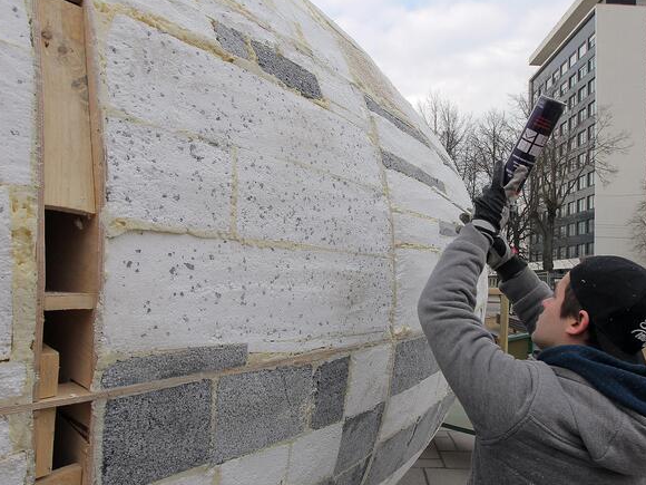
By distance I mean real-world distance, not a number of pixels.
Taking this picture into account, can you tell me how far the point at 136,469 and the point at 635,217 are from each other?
181 feet

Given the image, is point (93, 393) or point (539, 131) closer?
point (93, 393)

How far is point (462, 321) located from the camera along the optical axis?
61.2 inches

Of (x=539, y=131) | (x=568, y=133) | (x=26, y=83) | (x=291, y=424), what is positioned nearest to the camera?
(x=26, y=83)

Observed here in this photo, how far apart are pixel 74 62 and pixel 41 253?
408 mm

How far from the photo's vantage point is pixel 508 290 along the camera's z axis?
7.63ft

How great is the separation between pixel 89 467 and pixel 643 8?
65.1 m

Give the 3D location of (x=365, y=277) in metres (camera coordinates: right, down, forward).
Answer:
(0.14, 0.11, 1.77)

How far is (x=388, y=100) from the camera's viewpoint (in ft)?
7.87

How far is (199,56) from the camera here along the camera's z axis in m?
1.39

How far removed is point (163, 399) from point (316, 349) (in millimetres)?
497

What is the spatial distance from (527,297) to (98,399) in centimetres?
176

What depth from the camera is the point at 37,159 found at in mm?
1076

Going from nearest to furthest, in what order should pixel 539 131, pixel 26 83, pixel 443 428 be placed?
pixel 26 83 < pixel 539 131 < pixel 443 428

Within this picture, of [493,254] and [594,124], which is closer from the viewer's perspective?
[493,254]

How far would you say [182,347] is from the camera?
128cm

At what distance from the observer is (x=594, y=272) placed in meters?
1.58

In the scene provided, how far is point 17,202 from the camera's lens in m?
1.04

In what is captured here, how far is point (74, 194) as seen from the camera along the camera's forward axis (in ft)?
3.71

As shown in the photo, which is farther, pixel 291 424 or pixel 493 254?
pixel 493 254

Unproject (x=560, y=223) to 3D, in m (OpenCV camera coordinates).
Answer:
(18.83, -1.50, 43.47)

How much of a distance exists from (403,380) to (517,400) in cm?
71

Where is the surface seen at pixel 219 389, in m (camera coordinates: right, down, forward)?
(-0.25, 0.36, 1.37)
